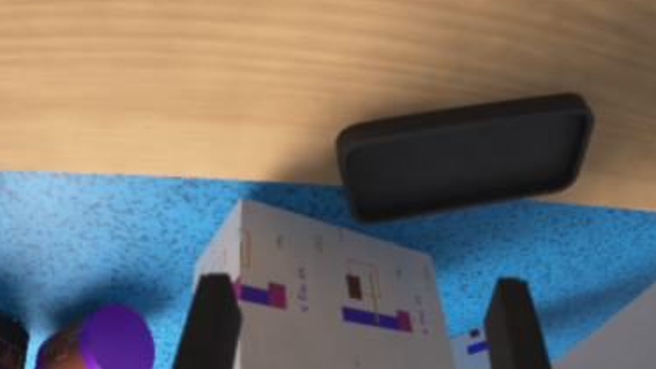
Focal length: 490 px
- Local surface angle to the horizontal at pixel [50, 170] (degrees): 2
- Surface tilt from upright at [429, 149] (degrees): 90
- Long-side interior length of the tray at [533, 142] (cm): 12.3
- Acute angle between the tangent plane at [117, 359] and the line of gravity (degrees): 0
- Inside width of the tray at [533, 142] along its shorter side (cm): 5.9
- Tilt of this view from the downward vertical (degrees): 49
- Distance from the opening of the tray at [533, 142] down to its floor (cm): 0.8
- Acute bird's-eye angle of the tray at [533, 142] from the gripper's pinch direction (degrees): 8
